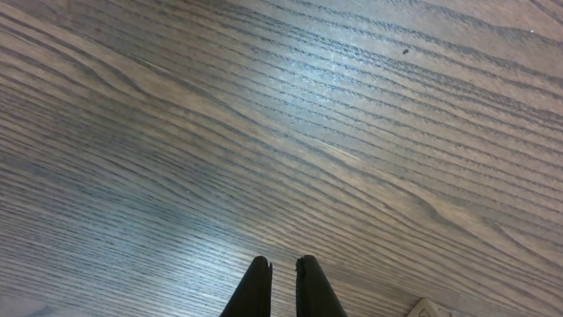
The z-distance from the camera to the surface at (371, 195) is 20 centimetres.
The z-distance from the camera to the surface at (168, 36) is 16 centimetres.
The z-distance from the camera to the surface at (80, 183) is 17 centimetres.
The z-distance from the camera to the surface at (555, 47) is 18 centimetres.
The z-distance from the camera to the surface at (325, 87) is 17 centimetres.
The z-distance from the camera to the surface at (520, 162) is 21 centimetres.
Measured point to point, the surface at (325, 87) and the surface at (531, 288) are 24 centimetres apart.
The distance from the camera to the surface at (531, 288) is 24 centimetres.
